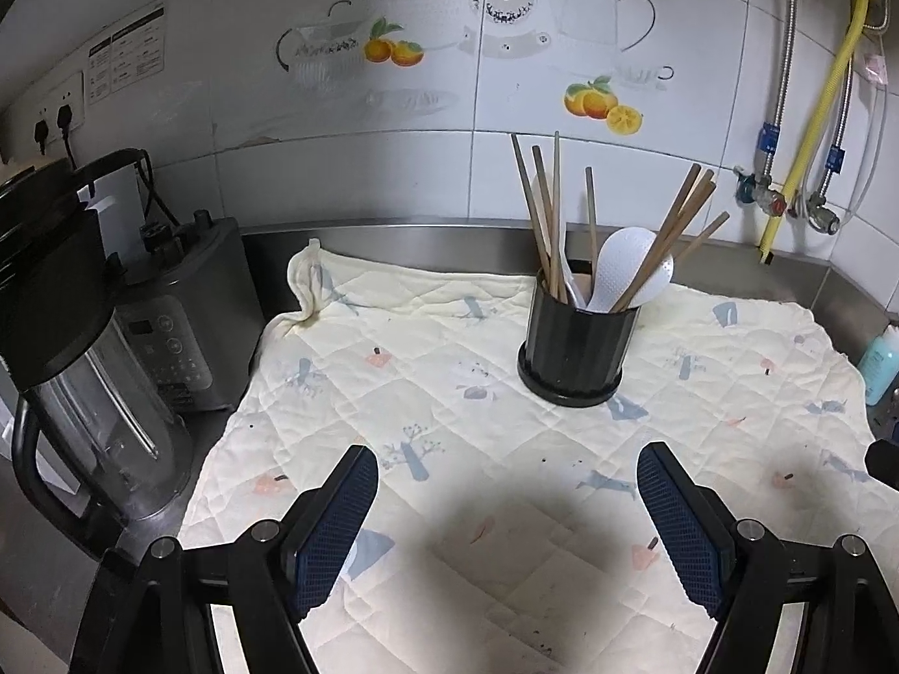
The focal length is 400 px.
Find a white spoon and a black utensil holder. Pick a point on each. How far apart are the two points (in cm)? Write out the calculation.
White spoon: at (625, 250), depth ≈ 32.9 cm
Black utensil holder: at (570, 355), depth ≈ 36.0 cm
Offset in the image plane ≈ 10.2 cm
Depth offset = 36.0 - 32.9 = 3.1 cm
Distance = √(offset in the image plane² + depth offset²) = √(10.2² + 3.1²) = 10.7 cm
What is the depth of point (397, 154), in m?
0.412
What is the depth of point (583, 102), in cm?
39.5
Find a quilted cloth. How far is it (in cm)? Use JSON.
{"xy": [505, 590], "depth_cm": 24.0}
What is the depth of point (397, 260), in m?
0.464
